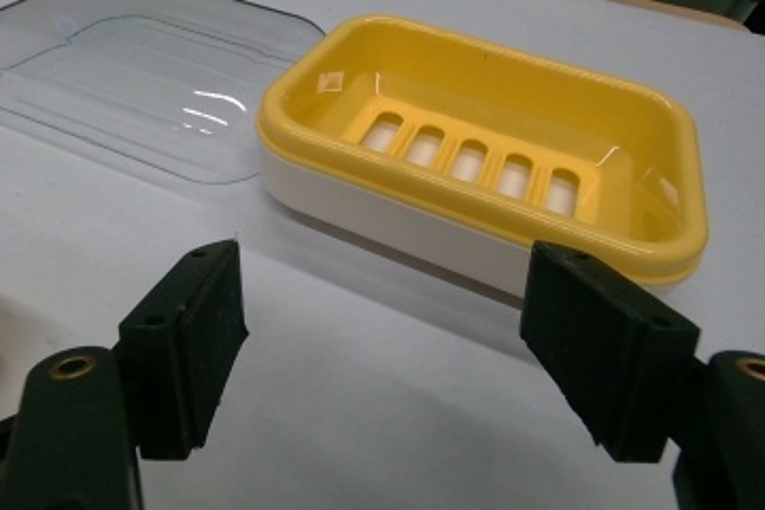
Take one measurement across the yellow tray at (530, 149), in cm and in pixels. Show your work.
Actual size ≈ 12.7 cm
Opposite edges: (264, 95), (707, 216)
Size in pixels = √((707 - 264)² + (216 - 95)²) = 459 px
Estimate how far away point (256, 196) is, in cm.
16.3
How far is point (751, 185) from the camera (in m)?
0.194
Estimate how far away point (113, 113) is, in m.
0.187
